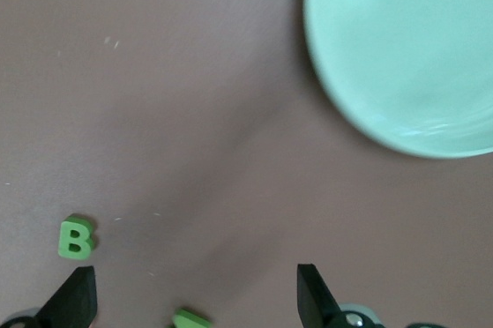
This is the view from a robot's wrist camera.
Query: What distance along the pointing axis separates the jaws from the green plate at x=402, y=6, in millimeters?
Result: 74 millimeters
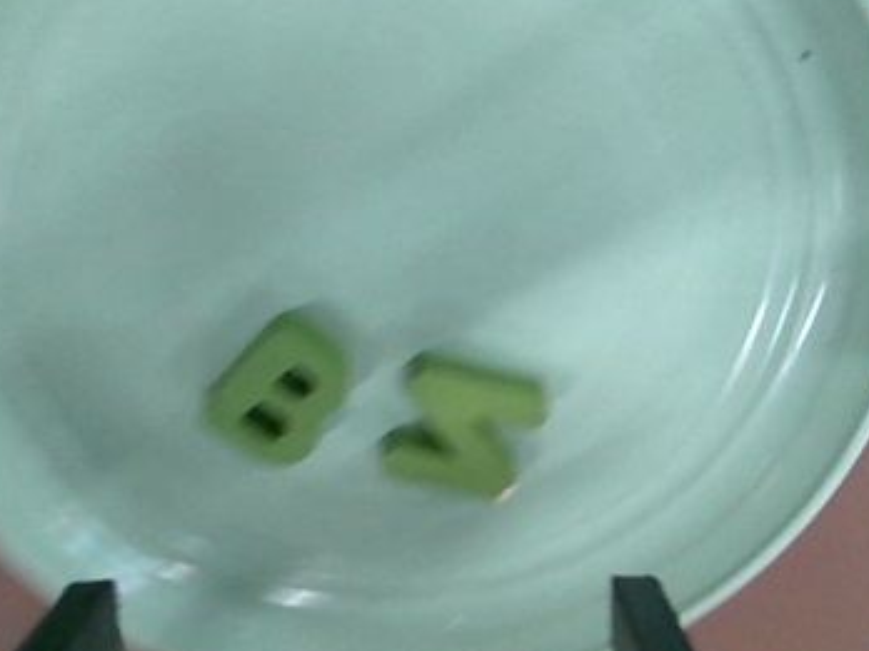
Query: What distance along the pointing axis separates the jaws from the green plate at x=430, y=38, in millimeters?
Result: 33 millimeters
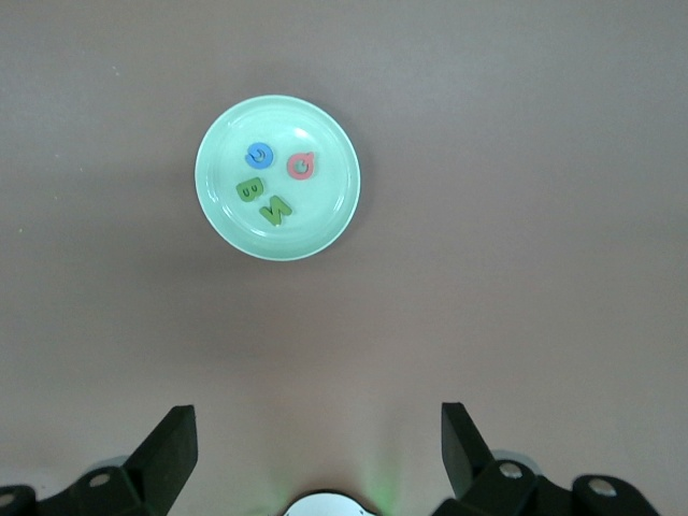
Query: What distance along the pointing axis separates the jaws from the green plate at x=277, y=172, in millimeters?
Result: 374 millimeters
